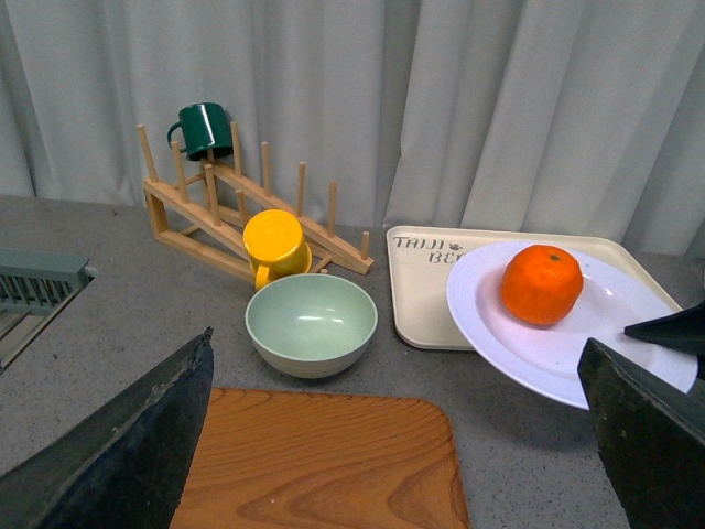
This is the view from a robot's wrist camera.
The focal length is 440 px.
Operator: How much reach is still needed along the approach axis to get level with the orange at pixel (542, 280)? [centimetres]
Robot: 29.5cm in the pointing direction.
Operator: Which one, up or down in the camera frame, makes the tool point straight at the plate at pixel (540, 357)?
Robot: Head down to aim at the plate at pixel (540, 357).
Operator: The wooden board at pixel (284, 460): offset from the fingertips, in the hand frame? [centimetres]
Robot: Go 6.7cm left, 25.6cm down and 16.2cm forward.
Operator: How far away does the plate at pixel (540, 357) sit from the point where this was shot? [centimetres]
Robot: Approximately 45.4cm.
Operator: Exercise: find the lateral displacement from the fingertips to the plate at pixel (540, 357). [centimetres]
Robot: Close to 18.6cm right.
